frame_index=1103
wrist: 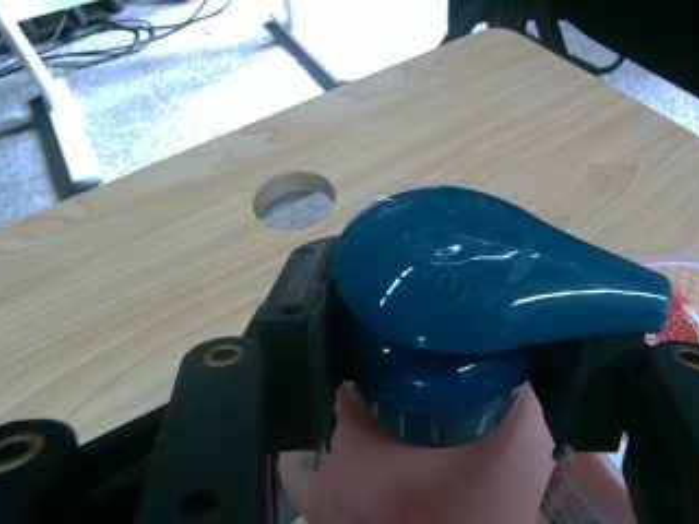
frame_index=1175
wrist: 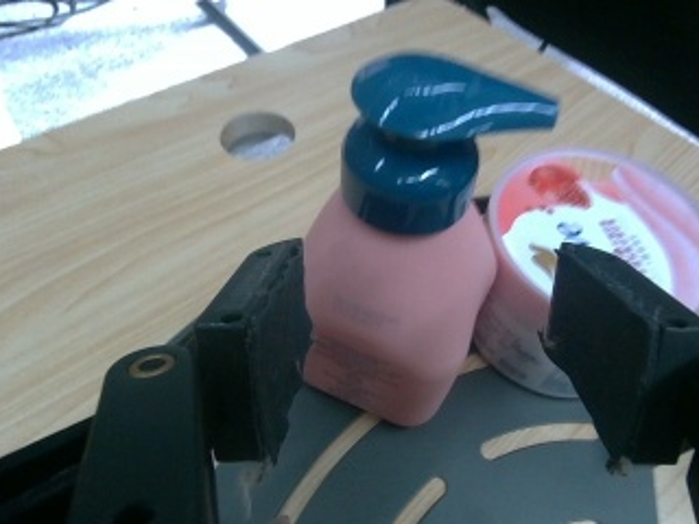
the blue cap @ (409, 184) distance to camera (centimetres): 12
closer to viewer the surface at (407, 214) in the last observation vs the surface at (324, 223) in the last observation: surface at (407, 214) in the last observation
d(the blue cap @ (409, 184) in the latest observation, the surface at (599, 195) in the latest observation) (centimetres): 12
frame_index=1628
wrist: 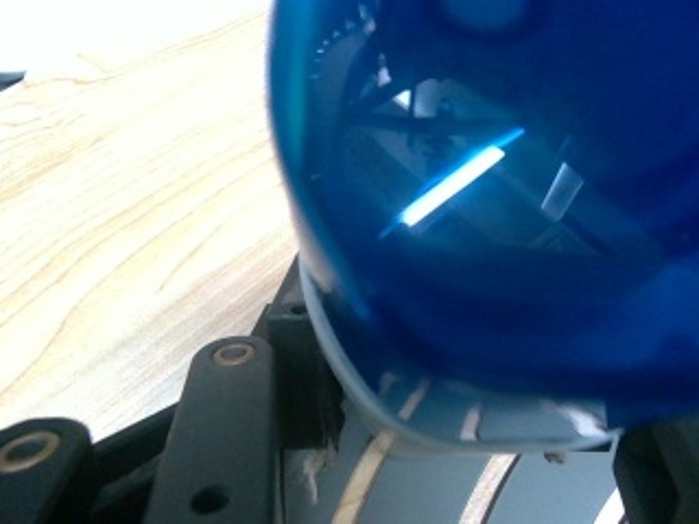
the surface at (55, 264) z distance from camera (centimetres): 21
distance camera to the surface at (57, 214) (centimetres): 22
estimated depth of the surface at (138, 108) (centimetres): 24
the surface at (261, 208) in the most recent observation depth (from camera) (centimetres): 22
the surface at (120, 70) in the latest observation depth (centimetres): 25
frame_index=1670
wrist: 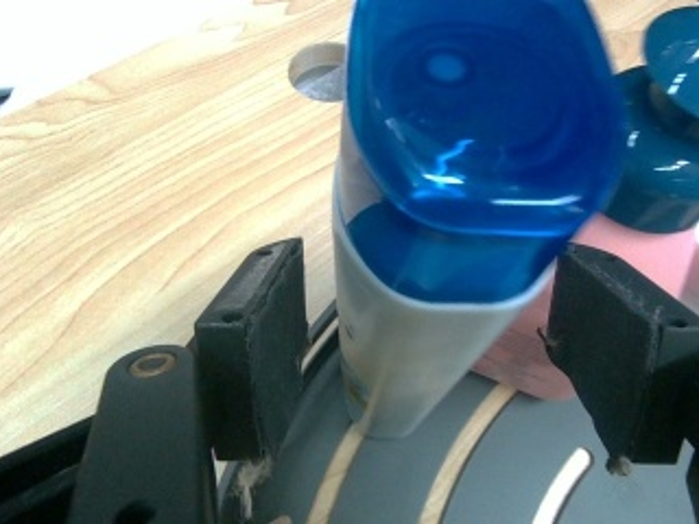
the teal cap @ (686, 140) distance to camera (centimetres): 9
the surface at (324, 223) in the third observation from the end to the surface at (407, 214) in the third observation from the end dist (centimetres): 4
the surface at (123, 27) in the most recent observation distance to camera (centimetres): 118
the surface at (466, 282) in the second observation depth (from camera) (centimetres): 15
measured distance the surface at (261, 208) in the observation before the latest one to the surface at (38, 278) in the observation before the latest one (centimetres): 10
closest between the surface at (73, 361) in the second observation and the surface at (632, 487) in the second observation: surface at (632, 487) in the second observation
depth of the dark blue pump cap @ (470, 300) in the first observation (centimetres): 8
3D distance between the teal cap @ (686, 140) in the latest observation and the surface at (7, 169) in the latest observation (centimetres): 30
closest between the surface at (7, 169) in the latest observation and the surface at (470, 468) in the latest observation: surface at (470, 468) in the latest observation
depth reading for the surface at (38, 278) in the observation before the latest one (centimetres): 21
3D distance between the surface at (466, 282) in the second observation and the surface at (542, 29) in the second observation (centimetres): 133
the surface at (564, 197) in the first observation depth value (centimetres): 28
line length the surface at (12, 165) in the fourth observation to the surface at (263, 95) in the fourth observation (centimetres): 13
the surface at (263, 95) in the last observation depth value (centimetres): 28
